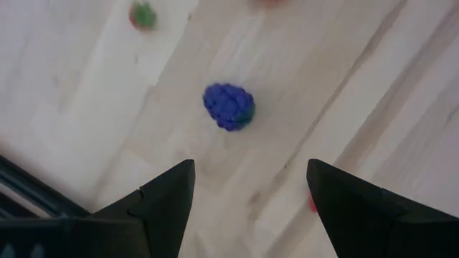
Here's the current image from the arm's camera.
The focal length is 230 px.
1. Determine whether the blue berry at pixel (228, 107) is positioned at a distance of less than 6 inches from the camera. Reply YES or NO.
NO
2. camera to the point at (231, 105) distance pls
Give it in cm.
23.8 centimeters
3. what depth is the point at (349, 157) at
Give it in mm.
271 millimeters
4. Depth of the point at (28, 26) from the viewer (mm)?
301 millimeters
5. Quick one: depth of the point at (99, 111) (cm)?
30.6 centimeters
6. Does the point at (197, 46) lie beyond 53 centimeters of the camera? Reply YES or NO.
NO
